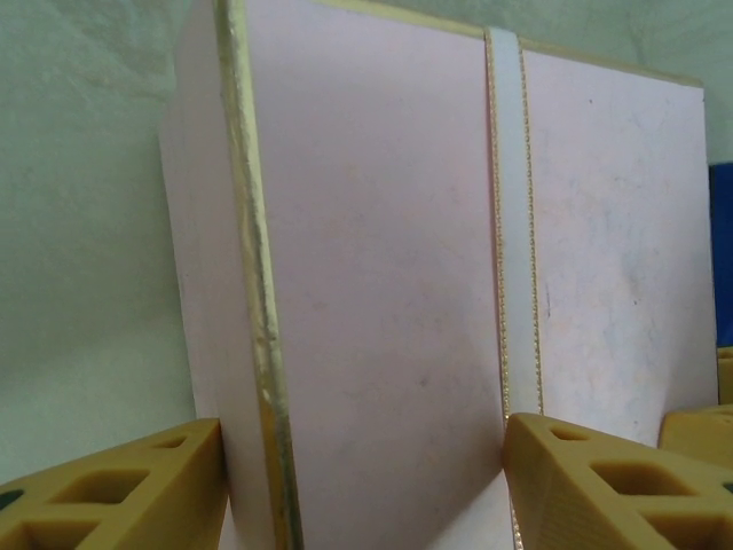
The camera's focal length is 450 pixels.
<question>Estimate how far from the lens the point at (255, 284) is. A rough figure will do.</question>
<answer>From where the picture was taken, the point at (255, 284) is about 3 inches away.</answer>
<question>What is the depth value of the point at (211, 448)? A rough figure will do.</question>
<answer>The image puts the point at (211, 448) at a depth of 3 inches.</answer>
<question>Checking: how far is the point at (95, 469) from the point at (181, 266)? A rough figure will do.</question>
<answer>The real-world distance between the point at (95, 469) and the point at (181, 266) is approximately 2 inches.</answer>
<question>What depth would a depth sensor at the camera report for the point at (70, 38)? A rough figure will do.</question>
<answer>Judging by eye, the point at (70, 38) is 4 inches from the camera.</answer>
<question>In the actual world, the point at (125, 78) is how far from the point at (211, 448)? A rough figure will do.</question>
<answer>The distance separating the point at (125, 78) and the point at (211, 448) is roughly 4 inches.</answer>
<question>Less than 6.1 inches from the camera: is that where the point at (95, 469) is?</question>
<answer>yes</answer>
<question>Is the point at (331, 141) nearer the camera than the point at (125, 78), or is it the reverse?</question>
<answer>Of the point at (331, 141) and the point at (125, 78), the lower depth value goes to the point at (331, 141).</answer>
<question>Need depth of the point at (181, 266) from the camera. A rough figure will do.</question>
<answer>The camera is separated from the point at (181, 266) by 5 inches.</answer>
